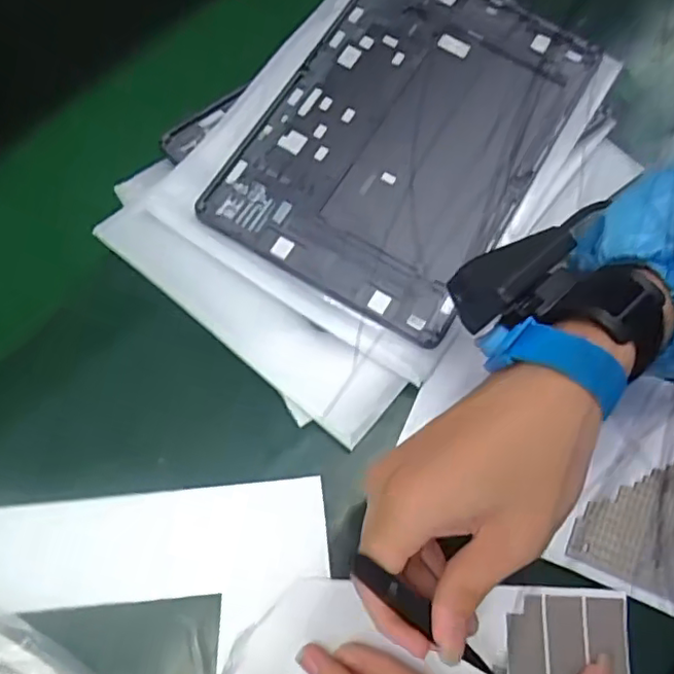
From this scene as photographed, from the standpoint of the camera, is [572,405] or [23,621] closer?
[572,405]

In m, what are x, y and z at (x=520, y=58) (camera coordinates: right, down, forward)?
(0.118, -0.178, 0.427)

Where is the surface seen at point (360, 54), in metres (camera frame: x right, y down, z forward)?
(0.015, -0.177, 0.419)

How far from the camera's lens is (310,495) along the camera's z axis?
0.33 meters

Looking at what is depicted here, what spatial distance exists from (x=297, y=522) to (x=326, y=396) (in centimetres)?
7.2

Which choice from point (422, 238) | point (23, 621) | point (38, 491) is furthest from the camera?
point (422, 238)

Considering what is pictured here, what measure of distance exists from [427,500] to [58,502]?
21.1 centimetres

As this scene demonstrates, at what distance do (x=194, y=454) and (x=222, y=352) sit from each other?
0.197ft

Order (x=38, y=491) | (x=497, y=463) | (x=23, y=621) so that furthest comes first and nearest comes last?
(x=38, y=491), (x=23, y=621), (x=497, y=463)

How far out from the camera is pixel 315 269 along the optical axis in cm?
37.1

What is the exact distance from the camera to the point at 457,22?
425mm

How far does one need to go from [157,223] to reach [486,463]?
23.6cm

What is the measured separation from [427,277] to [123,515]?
0.723ft

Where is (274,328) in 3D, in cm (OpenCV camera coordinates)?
(-3.6, -0.4, 35.9)

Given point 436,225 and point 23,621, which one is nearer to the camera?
point 23,621

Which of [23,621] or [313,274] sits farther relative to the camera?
[313,274]

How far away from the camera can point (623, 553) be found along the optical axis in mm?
329

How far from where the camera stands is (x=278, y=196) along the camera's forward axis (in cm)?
38.4

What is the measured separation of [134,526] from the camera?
328 mm

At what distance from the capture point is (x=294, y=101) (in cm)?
40.8

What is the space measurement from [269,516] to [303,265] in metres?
0.15

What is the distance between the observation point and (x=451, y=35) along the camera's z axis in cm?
42.2

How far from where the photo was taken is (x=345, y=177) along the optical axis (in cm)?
39.4
